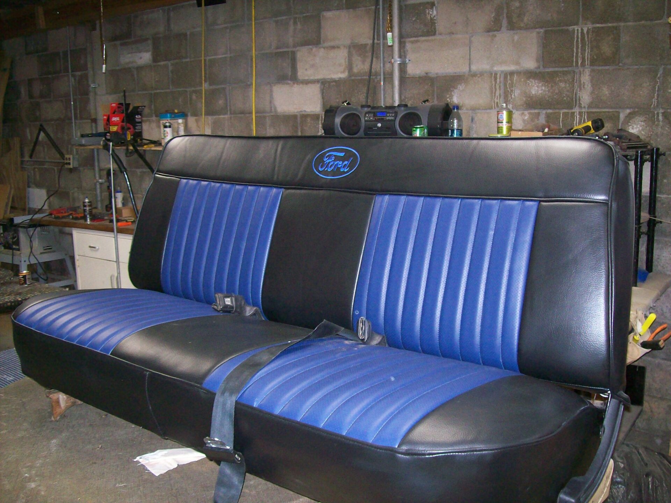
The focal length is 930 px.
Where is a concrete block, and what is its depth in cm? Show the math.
Pixel: (581, 47)
Edges: (543, 50), (619, 44)
Apparent size = sqrt((619 - 543)**2 + (50 - 44)**2) = 76 px
Real size ~ 36.1 cm
Depth = focal length * real size / apparent size = 930 * 36.1 / 76 = 441.8 cm
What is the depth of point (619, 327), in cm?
282.4
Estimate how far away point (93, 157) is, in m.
6.481
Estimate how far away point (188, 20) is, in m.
5.673
